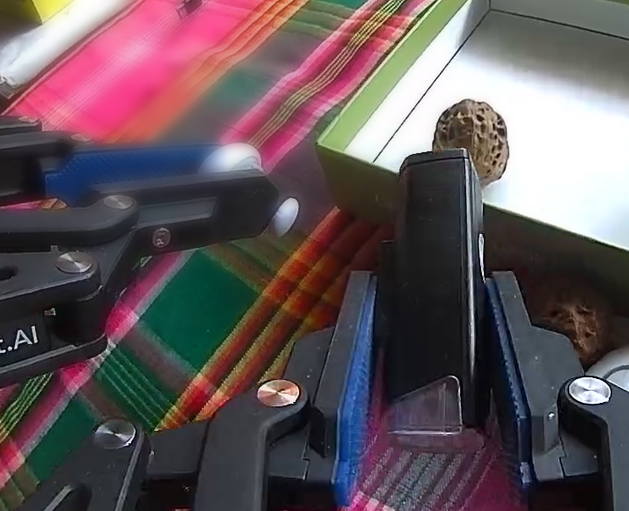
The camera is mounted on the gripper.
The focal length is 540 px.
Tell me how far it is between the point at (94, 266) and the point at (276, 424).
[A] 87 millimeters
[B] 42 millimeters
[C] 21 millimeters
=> B
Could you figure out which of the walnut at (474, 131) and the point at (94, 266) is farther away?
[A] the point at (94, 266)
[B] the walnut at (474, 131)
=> B
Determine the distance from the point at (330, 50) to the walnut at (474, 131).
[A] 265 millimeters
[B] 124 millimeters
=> B
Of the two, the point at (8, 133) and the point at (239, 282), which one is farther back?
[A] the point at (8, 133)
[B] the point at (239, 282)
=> B
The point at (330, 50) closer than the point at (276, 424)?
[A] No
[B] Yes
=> A
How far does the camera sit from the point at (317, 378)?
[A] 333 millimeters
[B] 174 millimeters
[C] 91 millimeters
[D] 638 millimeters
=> C
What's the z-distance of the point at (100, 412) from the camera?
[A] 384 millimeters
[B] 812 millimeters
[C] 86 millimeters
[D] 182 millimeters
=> D
